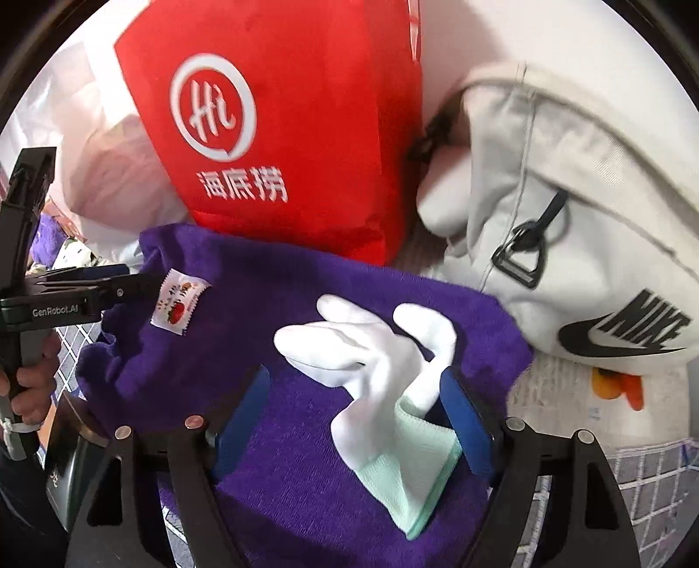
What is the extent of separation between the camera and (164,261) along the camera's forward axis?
0.779ft

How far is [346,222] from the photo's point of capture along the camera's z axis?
0.575 ft

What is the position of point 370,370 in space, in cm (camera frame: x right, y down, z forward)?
(0.9, 4.1, 14.7)

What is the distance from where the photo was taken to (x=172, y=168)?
190mm

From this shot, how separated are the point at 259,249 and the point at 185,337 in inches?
4.09

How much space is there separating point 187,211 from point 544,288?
1.159 feet

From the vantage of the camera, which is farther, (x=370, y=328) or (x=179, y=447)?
(x=370, y=328)

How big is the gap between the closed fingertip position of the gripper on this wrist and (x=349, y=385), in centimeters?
3.4

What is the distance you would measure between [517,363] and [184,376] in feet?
0.779

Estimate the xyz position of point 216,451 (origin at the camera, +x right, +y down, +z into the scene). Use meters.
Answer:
(-0.039, 0.043, 0.059)

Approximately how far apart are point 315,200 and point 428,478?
176 millimetres

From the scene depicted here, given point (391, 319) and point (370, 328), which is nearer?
point (370, 328)

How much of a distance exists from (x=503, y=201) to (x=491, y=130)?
1.71 inches

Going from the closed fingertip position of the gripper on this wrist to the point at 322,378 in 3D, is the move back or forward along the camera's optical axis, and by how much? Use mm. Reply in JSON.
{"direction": "forward", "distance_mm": 39}

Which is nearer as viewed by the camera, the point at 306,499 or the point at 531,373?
the point at 306,499

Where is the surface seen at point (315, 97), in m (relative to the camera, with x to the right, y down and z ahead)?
(-0.020, -0.103, 0.109)

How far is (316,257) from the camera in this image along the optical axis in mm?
198

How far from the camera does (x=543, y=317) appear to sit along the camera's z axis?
0.464ft

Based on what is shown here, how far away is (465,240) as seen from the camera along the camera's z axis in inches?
6.80

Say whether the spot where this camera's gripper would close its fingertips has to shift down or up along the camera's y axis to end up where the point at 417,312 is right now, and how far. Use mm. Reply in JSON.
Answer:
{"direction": "up", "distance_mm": 27}

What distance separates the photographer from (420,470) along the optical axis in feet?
0.366

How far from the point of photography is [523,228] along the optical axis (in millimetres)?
129

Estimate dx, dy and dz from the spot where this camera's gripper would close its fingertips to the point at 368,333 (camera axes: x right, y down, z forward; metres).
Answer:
(0.007, -0.015, 0.031)

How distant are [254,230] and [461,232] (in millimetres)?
168

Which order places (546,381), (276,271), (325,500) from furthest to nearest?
(276,271) → (546,381) → (325,500)

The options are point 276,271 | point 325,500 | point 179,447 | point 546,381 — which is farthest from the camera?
point 276,271

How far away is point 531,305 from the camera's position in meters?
0.143
